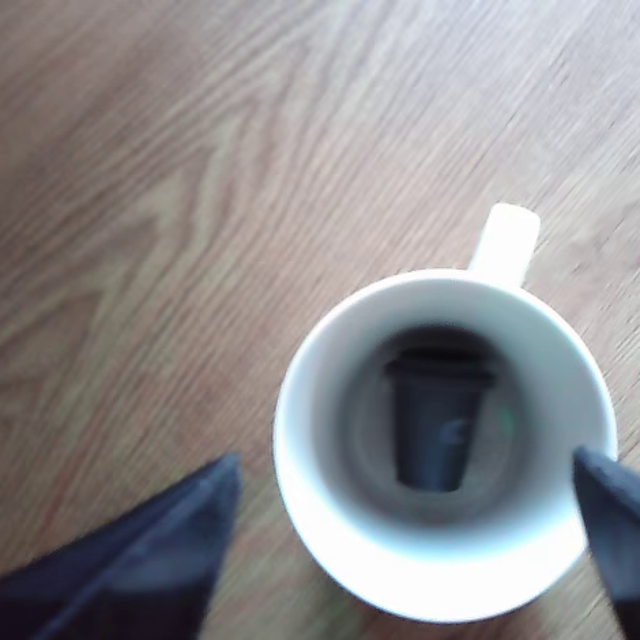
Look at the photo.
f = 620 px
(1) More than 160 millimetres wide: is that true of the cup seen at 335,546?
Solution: no
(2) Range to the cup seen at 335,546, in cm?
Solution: approx. 15.0 centimetres
